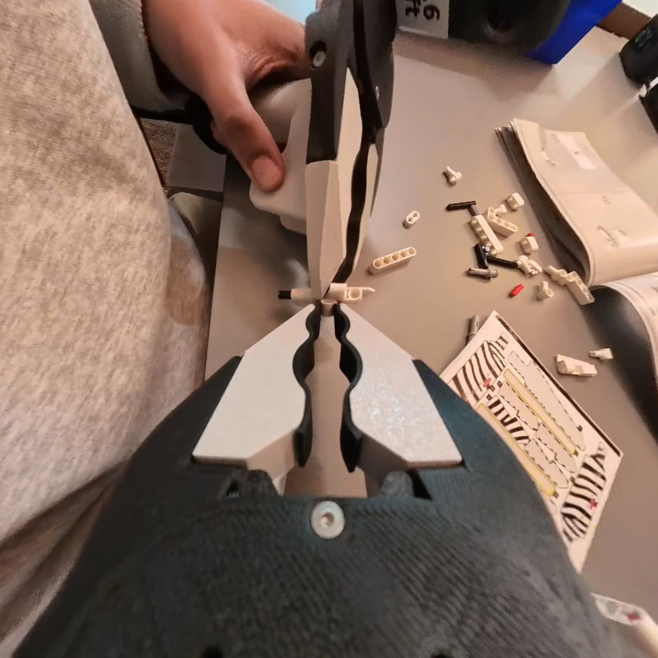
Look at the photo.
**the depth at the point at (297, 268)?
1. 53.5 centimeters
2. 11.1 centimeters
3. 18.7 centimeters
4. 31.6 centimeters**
3

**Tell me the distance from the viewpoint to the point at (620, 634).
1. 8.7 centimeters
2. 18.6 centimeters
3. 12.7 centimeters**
1

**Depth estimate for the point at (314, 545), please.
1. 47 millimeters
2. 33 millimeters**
1

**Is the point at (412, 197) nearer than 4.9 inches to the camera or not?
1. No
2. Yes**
1

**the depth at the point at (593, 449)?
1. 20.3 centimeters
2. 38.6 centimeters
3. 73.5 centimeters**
1

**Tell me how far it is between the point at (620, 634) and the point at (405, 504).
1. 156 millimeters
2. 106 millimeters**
2

